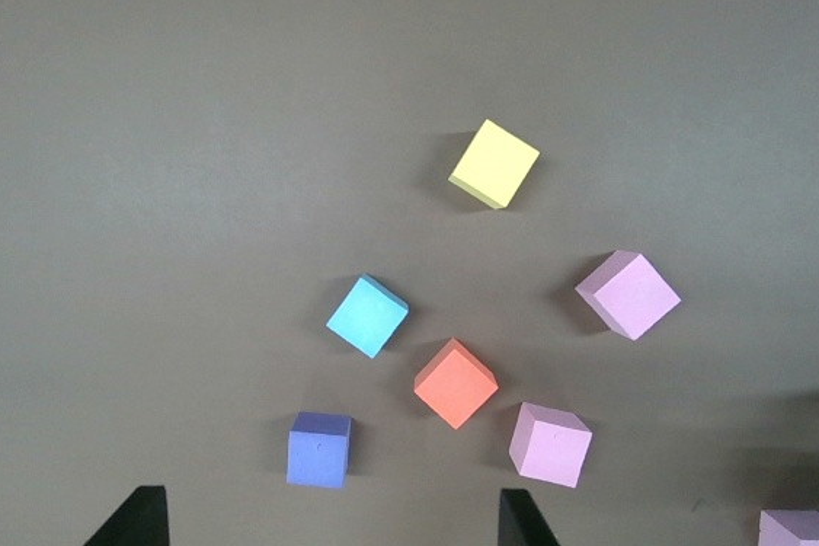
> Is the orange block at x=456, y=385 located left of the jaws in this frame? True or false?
false
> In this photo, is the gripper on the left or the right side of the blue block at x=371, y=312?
left
